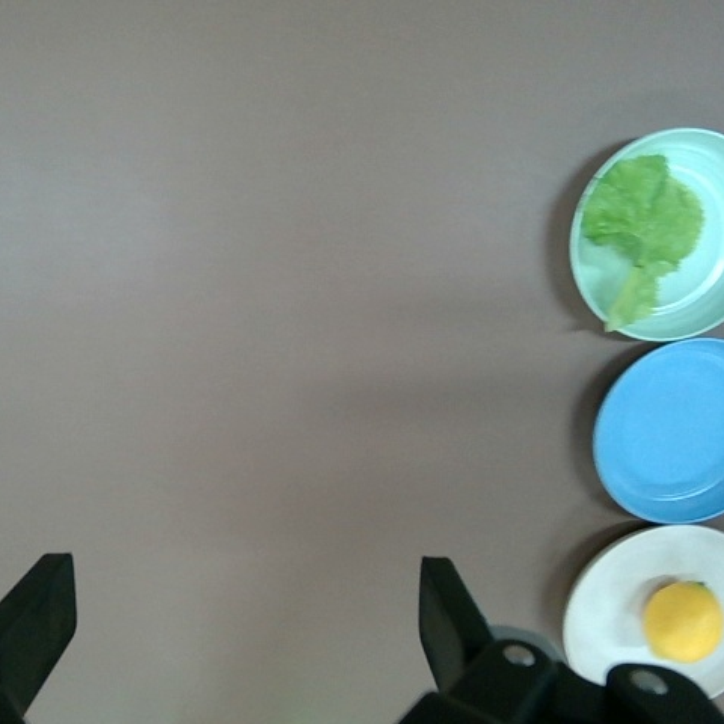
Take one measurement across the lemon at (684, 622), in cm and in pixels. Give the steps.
Physical span ~ 8.3 cm
Edges: (684, 581), (684, 662)
Span in the image = 662 - 581 = 81 px
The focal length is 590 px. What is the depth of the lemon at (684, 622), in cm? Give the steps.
Depth = focal length * physical span / span in the image = 590 * 8.3 / 81 = 60.5 cm
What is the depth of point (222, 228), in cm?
56.3
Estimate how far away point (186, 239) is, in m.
0.564
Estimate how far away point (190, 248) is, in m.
0.565
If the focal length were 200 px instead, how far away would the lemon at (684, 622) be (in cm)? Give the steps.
Depth = focal length * physical span / span in the image = 200 * 8.3 / 81 = 20.5 cm
